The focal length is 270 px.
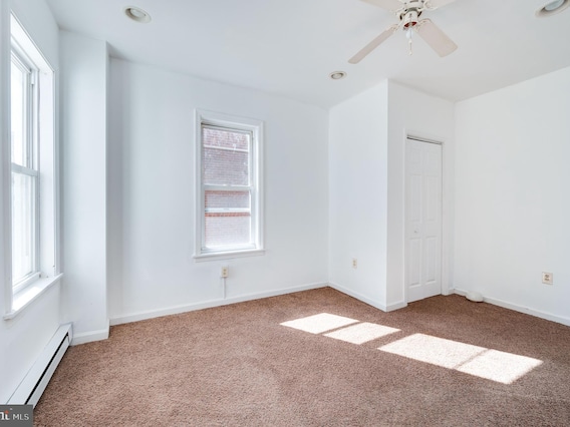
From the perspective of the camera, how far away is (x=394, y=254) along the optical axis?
3086 millimetres

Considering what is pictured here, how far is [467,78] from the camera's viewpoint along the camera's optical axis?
9.58 ft

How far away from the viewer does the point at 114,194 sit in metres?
2.62

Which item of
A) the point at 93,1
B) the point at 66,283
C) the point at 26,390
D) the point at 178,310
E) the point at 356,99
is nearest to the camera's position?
the point at 26,390

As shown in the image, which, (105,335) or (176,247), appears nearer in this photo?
(105,335)

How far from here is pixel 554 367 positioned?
1.95 metres

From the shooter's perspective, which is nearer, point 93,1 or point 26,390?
point 26,390

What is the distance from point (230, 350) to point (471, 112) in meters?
3.96

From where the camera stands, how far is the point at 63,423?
1.44 m

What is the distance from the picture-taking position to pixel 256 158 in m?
3.37

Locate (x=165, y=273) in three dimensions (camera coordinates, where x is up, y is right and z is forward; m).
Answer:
(-0.64, -1.28, 2.85)

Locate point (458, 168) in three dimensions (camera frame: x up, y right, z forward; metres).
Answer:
(0.60, 2.34, 3.61)

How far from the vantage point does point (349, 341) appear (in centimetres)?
235

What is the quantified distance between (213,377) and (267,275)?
1.66 meters

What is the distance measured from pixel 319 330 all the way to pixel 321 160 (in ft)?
7.53

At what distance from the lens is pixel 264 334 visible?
8.12ft

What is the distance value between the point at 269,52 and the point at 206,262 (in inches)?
89.2

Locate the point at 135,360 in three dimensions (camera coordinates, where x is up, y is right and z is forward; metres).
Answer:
(-1.13, -1.14, 2.04)

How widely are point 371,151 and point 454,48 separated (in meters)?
1.42

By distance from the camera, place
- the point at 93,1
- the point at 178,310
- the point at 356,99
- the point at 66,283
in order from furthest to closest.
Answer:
the point at 356,99 > the point at 178,310 > the point at 66,283 > the point at 93,1

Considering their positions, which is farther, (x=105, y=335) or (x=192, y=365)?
(x=105, y=335)

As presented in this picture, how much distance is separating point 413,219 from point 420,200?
0.26 meters

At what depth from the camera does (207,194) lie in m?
3.15
